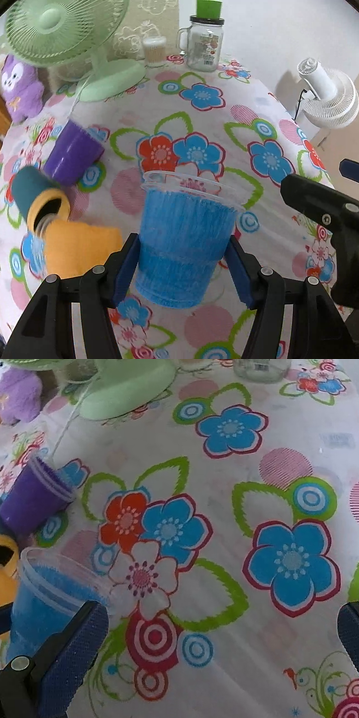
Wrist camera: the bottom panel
which is nearer, the spot at pixel (282, 360) or the spot at pixel (210, 571)
The spot at pixel (210, 571).
Along the viewing direction, how far away is the spot at pixel (33, 361)? (Unit: metres) A rough figure will do.
0.27 m.
Report the point-to-point distance between the spot at pixel (149, 409) and the spot at pixel (210, 571). (Unit: metres) A rough figure will do.
0.26 m.
Distance of the spot at pixel (237, 407) from the lens? (Unit: metres) A rough figure will do.
0.32 m.
How far does the spot at pixel (149, 409) lie from the point of view of this shot? (Unit: metres) A rough figure will do.
0.36 m.
Depth check: is the spot at pixel (297, 564) in front of the spot at pixel (235, 423) from the camera's point of view? True or false?
True.
In the actual world, the spot at pixel (297, 564) is how far from the spot at pixel (282, 360)? (Unit: metres) A rough figure will do.
0.28 m.
